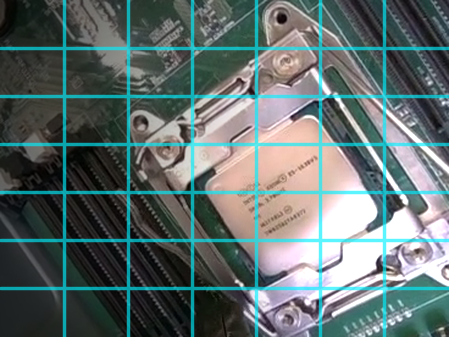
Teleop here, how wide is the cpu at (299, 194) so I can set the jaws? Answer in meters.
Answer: Approximately 0.04 m.
